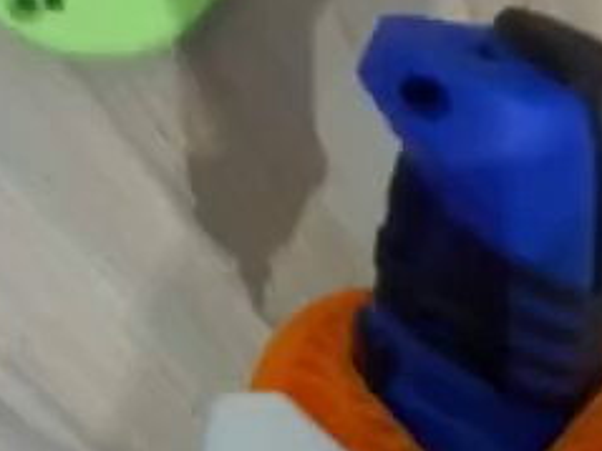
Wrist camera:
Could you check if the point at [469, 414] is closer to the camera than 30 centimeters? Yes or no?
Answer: yes
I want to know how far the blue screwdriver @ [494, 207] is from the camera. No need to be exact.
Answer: 16 centimeters
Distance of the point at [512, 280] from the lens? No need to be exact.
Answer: 16 centimeters
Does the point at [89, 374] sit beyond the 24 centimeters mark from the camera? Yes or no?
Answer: yes
